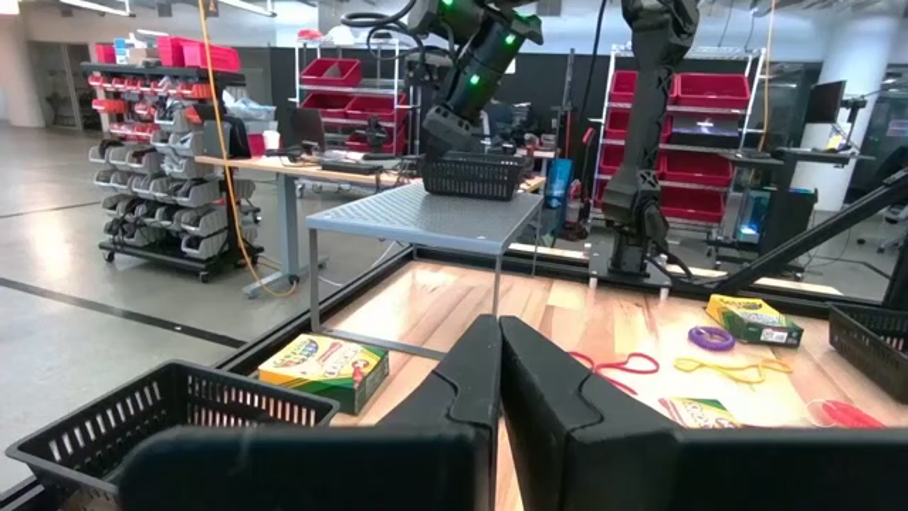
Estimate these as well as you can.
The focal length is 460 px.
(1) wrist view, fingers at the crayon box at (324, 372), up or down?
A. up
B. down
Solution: B.
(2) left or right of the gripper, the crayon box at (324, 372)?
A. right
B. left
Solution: B.
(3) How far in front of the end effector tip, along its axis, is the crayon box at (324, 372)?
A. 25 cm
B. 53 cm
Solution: A.
